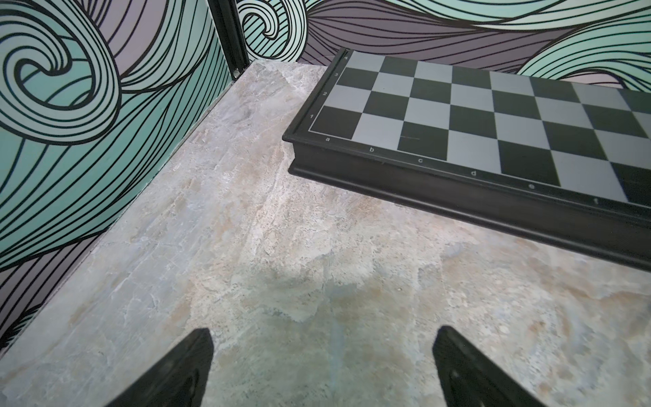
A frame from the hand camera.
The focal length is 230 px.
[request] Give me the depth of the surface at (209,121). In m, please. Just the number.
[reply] 0.30
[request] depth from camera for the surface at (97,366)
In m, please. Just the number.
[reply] 0.15
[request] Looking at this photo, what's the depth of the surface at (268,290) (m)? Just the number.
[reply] 0.17
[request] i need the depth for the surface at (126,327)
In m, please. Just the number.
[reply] 0.16
